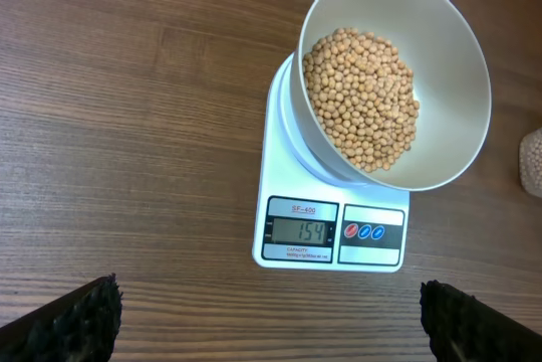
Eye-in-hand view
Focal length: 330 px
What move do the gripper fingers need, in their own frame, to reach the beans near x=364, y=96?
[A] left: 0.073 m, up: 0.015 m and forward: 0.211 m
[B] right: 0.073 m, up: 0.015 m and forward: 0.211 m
[B]
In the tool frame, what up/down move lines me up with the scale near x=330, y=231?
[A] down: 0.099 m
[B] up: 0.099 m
[A]
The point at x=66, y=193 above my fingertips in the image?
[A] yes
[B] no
[A]
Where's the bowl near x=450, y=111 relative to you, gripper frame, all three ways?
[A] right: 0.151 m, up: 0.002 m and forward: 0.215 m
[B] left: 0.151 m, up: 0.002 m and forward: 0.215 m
[A]
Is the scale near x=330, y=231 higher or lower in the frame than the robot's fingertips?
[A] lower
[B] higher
[B]
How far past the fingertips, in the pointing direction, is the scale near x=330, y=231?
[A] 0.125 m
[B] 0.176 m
[B]
